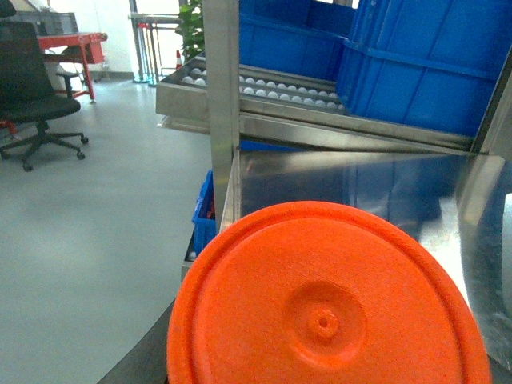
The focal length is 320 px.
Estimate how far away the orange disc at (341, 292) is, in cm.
6.7
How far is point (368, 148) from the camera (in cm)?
76.0
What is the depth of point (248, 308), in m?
0.069
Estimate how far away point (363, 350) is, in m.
0.066
